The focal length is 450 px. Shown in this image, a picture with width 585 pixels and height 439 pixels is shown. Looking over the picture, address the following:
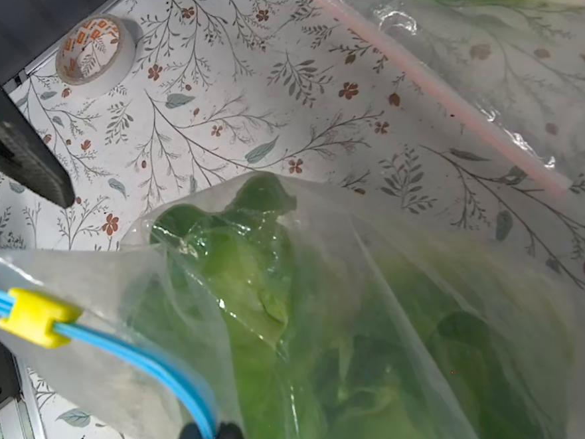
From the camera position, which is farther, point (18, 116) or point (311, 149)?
point (311, 149)

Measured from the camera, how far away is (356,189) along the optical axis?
374mm

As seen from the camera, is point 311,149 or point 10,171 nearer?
point 10,171

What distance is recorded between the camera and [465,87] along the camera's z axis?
0.38 metres

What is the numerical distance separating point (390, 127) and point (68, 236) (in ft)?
1.03

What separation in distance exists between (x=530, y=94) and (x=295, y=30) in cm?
20.4

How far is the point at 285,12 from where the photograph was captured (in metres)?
0.45

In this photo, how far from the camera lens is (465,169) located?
36.3 centimetres

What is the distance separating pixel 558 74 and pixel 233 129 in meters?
0.26

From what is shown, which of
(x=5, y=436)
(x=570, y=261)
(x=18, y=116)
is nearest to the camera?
(x=18, y=116)

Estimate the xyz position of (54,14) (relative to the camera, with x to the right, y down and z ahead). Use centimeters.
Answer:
(-30.9, -24.9, 52.7)

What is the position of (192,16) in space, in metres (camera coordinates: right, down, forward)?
(-0.112, -0.208, 0.470)

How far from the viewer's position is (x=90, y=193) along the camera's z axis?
0.42m

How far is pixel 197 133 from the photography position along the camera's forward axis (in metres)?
0.42

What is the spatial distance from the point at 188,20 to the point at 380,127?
24.1 cm

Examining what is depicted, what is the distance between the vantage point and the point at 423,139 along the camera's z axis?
37.6cm

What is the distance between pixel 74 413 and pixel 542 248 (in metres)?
0.37

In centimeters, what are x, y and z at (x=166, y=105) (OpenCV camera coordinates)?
(-13.1, -11.0, 43.9)

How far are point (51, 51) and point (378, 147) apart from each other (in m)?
0.43

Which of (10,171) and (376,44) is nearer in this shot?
(10,171)

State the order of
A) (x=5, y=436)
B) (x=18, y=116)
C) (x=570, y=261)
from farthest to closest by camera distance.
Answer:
(x=5, y=436) > (x=570, y=261) > (x=18, y=116)

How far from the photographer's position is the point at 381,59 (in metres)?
0.41

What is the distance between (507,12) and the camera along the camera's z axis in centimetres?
39.5
